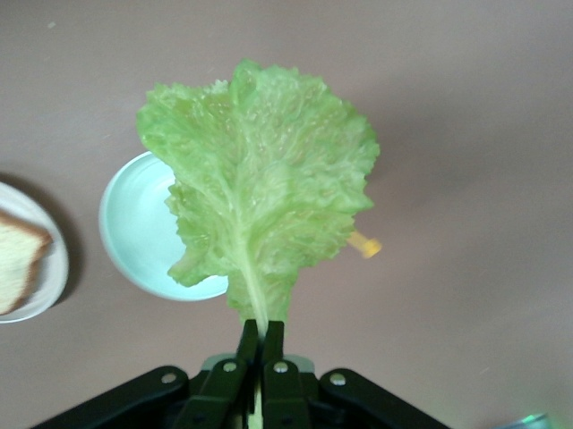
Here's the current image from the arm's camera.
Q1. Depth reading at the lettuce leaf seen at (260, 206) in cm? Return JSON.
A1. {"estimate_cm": 15.1}

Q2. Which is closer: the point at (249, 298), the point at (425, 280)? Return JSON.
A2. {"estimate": "point at (249, 298)"}

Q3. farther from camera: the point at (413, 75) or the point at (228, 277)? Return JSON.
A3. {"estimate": "point at (413, 75)"}

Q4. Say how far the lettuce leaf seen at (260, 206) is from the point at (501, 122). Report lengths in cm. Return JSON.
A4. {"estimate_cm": 39.0}

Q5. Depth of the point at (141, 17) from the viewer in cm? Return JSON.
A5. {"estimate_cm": 37.6}

